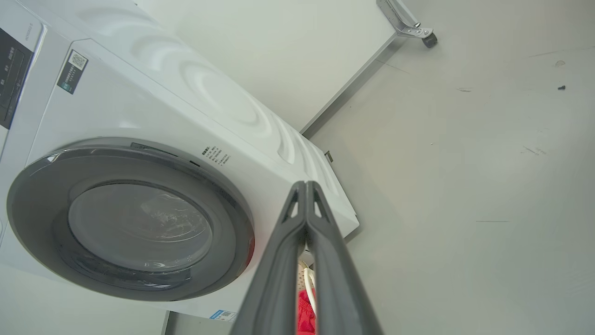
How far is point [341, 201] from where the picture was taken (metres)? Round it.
about 0.67 meters
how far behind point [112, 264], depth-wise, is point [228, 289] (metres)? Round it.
about 0.15 meters
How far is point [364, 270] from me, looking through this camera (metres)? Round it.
about 0.58 meters
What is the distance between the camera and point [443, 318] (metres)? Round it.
about 0.41 meters
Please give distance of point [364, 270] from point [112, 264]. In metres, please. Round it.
about 0.61 meters
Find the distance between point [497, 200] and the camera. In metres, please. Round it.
about 0.43 meters
